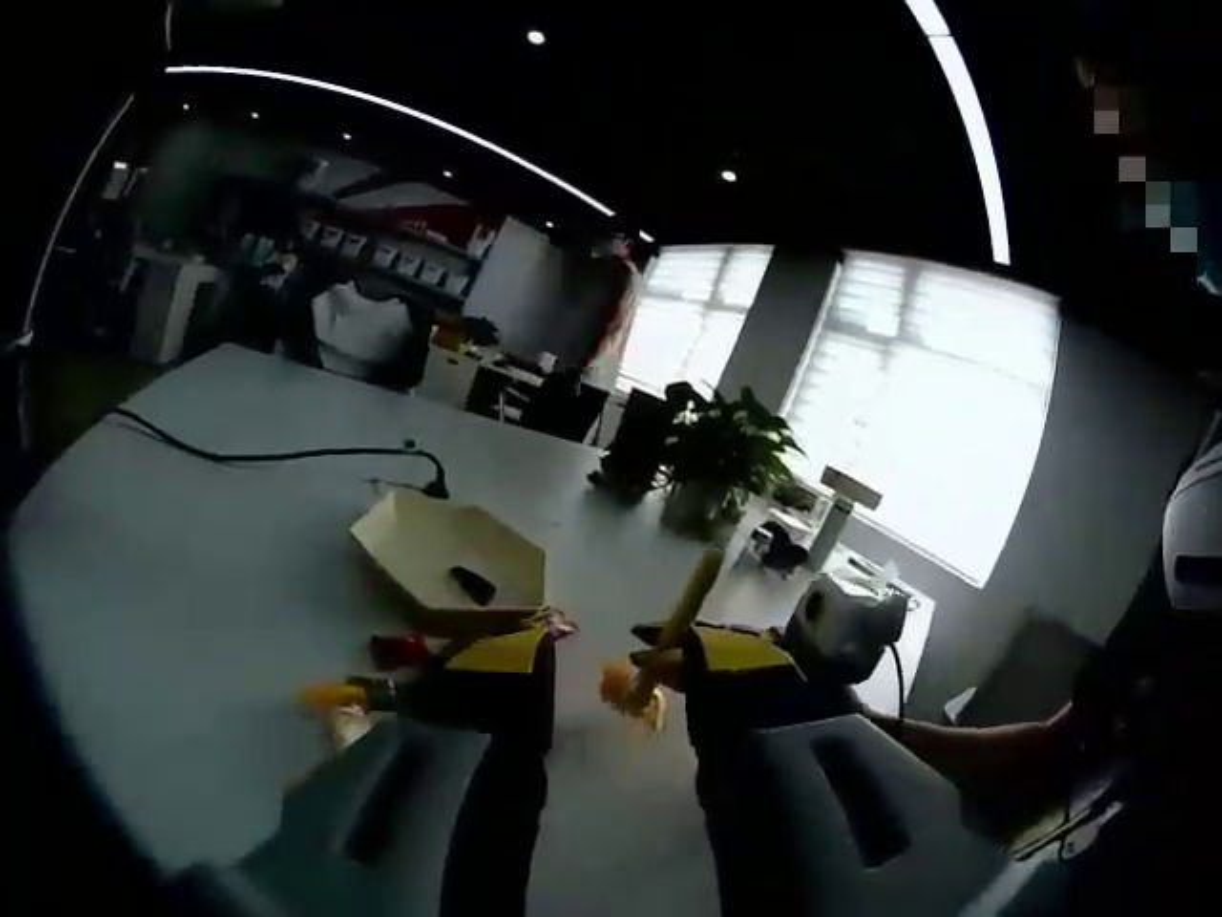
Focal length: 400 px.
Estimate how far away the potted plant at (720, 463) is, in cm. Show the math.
Real size ≈ 30.5 cm
Endpoints: (663, 460), (787, 467)
Size in the image = √((787 − 663)² + (467 − 460)²) = 124 px
Distance = focal length × real size ÷ size in the image = 400 × 30.5 ÷ 124 = 98.4 cm
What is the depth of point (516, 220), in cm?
441.8
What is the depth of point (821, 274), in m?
2.479
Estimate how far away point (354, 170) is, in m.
3.109
